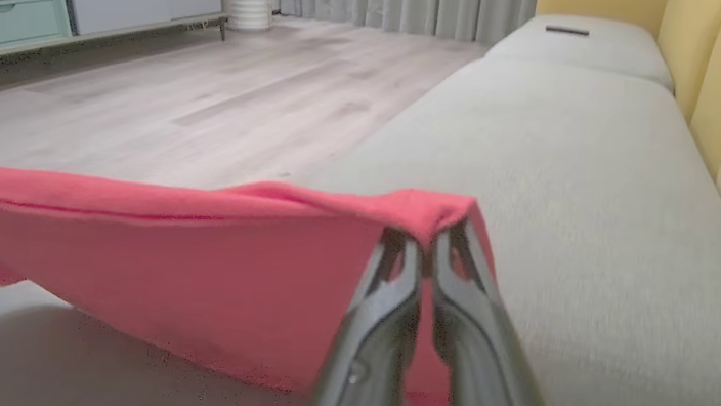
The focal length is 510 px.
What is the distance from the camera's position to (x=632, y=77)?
4.053ft

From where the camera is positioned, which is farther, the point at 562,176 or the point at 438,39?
the point at 438,39

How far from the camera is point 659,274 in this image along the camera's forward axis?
18.71 inches

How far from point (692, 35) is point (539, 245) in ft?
3.985

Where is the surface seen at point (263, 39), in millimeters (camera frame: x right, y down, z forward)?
(-597, -1021, 3191)

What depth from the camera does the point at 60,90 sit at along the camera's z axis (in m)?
2.123

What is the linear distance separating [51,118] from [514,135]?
170.2 centimetres

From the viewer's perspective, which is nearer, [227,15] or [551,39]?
[551,39]

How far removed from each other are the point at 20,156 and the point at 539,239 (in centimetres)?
157.0

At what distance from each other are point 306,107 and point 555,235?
164.1 centimetres

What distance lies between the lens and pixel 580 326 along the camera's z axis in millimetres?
425

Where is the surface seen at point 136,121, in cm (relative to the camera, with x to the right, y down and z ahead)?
(-77.1, -28.6, 183.9)

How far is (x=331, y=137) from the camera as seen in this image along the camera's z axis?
5.729ft

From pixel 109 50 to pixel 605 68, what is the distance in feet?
8.082

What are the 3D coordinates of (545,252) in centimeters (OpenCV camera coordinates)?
(18.8, 5.1, 49.8)

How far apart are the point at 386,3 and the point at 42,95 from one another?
2424mm

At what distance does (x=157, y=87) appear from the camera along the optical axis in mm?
2208

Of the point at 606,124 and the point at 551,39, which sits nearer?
the point at 606,124

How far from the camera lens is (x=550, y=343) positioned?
0.422 m

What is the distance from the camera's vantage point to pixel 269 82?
2.339m

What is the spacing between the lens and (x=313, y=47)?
9.994ft

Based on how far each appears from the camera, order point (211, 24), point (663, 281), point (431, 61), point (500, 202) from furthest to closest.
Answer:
point (211, 24) → point (431, 61) → point (500, 202) → point (663, 281)

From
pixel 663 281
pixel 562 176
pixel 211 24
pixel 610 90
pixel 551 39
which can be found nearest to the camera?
pixel 663 281
